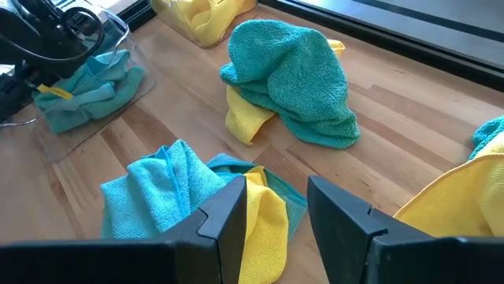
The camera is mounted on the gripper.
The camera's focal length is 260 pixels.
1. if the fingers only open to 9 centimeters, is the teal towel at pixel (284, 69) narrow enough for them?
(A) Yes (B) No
(B)
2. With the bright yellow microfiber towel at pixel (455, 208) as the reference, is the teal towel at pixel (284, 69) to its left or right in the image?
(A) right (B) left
(B)
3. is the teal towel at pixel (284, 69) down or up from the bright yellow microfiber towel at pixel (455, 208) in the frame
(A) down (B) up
(B)
